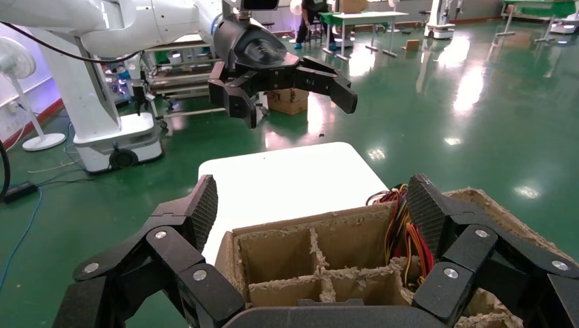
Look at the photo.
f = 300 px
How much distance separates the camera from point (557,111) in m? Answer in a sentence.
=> It's about 3.13 m away.
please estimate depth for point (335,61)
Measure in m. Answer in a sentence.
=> Point (335,61) sits about 4.99 m away.
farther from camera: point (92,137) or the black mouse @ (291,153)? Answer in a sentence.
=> There isn't a black mouse in this view.
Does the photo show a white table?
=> Yes
